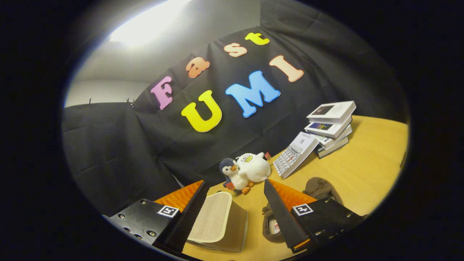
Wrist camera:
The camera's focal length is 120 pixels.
[request] Imagine wiping the image blank with a sideways stroke beginning at the right border. Does the white booklet at (305, 142) vanish ahead of the centre point?
[reply] Yes.
[request] Would a gripper nudging the white booklet at (305, 142) straight to the image's closest side edge push it right or left?
[reply] Right.
